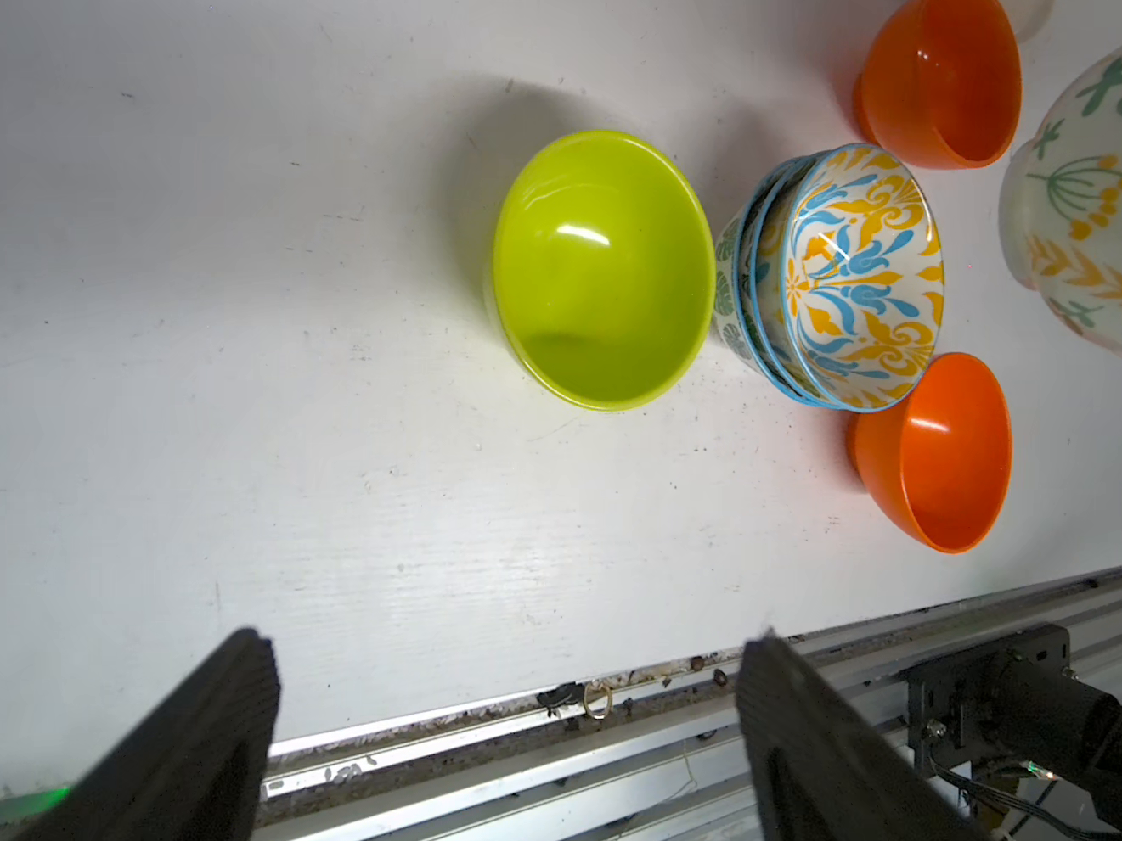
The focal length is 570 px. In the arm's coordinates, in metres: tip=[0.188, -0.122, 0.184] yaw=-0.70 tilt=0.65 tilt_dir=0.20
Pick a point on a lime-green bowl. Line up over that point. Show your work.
Lime-green bowl: pixel (605, 255)
Going straight down, the gripper lands at: (347, 470)
Gap right in the picture: about 0.121 m
Gap up in the picture: about 0.093 m
Picture right, in the arm's axes = (cos(yaw), sin(yaw)) = (cos(-0.70), sin(-0.70)) = (0.765, -0.644)
Picture up, in the arm's axes = (-sin(yaw), cos(yaw)) = (0.644, 0.765)
Move = gap right * picture right + gap up * picture up = 0.121 * (0.765, -0.644) + 0.093 * (0.644, 0.765) = (0.152, -0.007) m
Target = tip + move = (0.188, -0.122) + (0.152, -0.007) = (0.340, -0.129) m
Length of the move = sqrt(0.152^2 + (-0.007)^2) = 0.152 m
Lined up already (within 0.02 m)? 0.152 >= 0.02, so no
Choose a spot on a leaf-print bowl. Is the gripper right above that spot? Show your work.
Leaf-print bowl: pixel (848, 249)
Going straight down, the gripper lands at: (347, 470)
Gap right in the picture: about 0.254 m
Gap up in the picture: about 0.099 m
Picture right, in the arm's axes = (cos(yaw), sin(yaw)) = (cos(-0.70), sin(-0.70)) = (0.765, -0.644)
Picture up, in the arm's axes = (-sin(yaw), cos(yaw)) = (0.644, 0.765)
Move = gap right * picture right + gap up * picture up = 0.254 * (0.765, -0.644) + 0.099 * (0.644, 0.765) = (0.258, -0.088) m
Target = tip + move = (0.188, -0.122) + (0.258, -0.088) = (0.446, -0.210) m
Length of the move = sqrt(0.258^2 + (-0.088)^2) = 0.273 m
Lined up (within 0.02 m)? 0.273 >= 0.02, so no
